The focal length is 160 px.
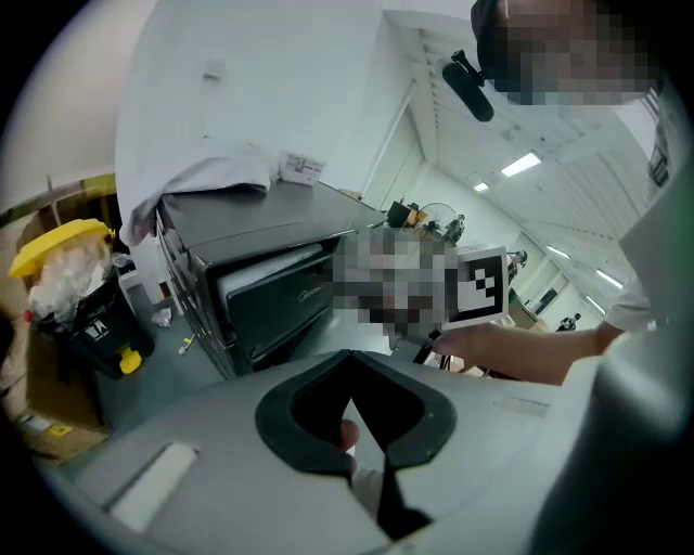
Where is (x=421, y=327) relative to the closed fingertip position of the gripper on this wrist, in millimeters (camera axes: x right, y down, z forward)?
(57, -6, 27)

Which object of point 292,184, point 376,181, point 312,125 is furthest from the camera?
point 376,181

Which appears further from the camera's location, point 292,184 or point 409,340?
point 292,184

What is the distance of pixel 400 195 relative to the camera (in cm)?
431.6

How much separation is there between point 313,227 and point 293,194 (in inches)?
6.76

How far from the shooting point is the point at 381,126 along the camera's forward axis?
1.452m

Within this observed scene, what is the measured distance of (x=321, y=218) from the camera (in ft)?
0.954

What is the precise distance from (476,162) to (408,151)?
66.66 inches

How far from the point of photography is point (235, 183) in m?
0.220

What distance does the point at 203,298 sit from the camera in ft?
0.453

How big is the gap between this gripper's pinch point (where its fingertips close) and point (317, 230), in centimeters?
18.9

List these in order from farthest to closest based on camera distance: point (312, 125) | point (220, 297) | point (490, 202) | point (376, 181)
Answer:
point (490, 202) → point (376, 181) → point (312, 125) → point (220, 297)

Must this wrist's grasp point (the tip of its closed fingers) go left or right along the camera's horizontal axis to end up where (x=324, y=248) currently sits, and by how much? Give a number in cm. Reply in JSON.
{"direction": "left", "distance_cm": 4.9}

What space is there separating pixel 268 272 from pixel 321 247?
10.6 cm

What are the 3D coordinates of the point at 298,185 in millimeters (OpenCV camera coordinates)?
(-152, -269, 445)

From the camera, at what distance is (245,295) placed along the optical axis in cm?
15.8

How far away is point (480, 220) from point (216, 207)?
5.883 m

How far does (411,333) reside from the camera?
144 millimetres

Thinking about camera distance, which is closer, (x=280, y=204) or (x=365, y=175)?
(x=280, y=204)

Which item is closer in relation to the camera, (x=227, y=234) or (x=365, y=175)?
(x=227, y=234)

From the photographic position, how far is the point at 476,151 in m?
2.363

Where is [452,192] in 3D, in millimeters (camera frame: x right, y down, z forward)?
(3179, -2547, 4231)

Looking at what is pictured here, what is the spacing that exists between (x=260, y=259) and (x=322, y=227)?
0.409ft

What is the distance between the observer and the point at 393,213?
116.53 inches

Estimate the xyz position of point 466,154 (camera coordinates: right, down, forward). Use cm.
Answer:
(267.9, -275.6, 274.3)

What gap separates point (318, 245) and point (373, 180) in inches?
107.03
